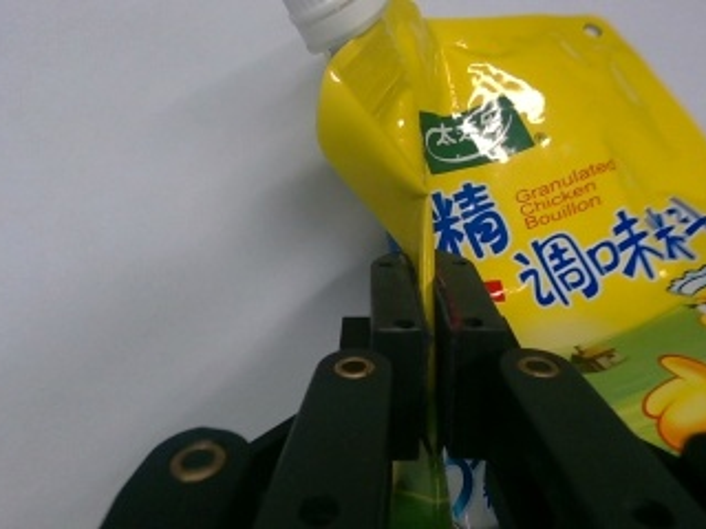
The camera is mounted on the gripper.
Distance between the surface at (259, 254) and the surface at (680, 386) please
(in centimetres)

about 10 cm

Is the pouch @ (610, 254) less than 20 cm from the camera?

yep

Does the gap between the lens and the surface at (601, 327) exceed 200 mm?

nope

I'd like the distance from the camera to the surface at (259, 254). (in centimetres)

about 12 cm

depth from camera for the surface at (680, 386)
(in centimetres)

about 10 cm

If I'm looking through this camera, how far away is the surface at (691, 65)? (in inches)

about 6 in

